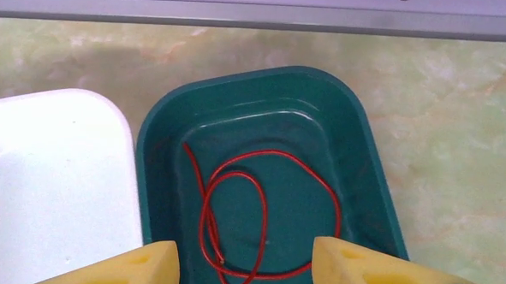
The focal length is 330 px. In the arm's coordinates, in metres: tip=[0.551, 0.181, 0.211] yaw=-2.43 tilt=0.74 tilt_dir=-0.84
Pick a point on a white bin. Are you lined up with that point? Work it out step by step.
White bin: pixel (40, 175)
Where the gripper would land, going straight down: (251, 237)
Error right in the picture: about -0.183 m
Error up in the picture: about 0.055 m
Picture right, in the arm's axes = (cos(yaw), sin(yaw)) = (cos(-2.43), sin(-2.43)) = (-0.757, -0.653)
Picture up, in the arm's axes = (-sin(yaw), cos(yaw)) = (0.653, -0.757)
Move = error right * picture right + error up * picture up = -0.183 * (-0.757, -0.653) + 0.055 * (0.653, -0.757) = (0.174, 0.078) m
Target = tip + move = (0.551, 0.181) + (0.174, 0.078) = (0.725, 0.259) m
Distance to move = sqrt(0.174^2 + 0.078^2) = 0.191 m
Lined up (within 0.02 m)? 0.191 >= 0.02, so no
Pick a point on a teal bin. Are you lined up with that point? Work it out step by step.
Teal bin: pixel (254, 85)
Where the gripper would land, going straight down: (251, 237)
Error right in the picture: about 0.007 m
Error up in the picture: about 0.112 m
Picture right, in the arm's axes = (cos(yaw), sin(yaw)) = (cos(-2.43), sin(-2.43)) = (-0.757, -0.653)
Picture up, in the arm's axes = (-sin(yaw), cos(yaw)) = (0.653, -0.757)
Move = error right * picture right + error up * picture up = 0.007 * (-0.757, -0.653) + 0.112 * (0.653, -0.757) = (0.068, -0.089) m
Target = tip + move = (0.551, 0.181) + (0.068, -0.089) = (0.619, 0.092) m
Distance to move = sqrt(0.068^2 + (-0.089)^2) = 0.112 m
Lined up (within 0.02 m)? 0.112 >= 0.02, so no
